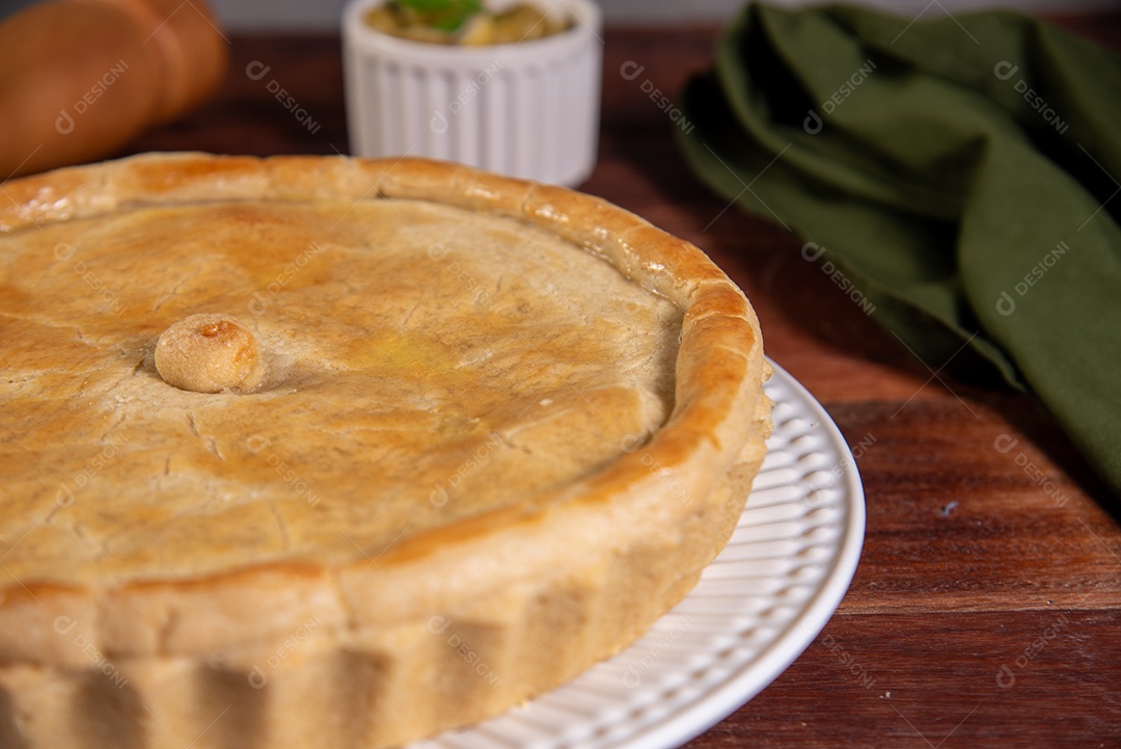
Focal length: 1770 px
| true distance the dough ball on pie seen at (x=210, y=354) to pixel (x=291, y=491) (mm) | 42 |
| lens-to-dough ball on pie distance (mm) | 371 |
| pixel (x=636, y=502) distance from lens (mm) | 340 |
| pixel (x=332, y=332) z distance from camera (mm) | 402 |
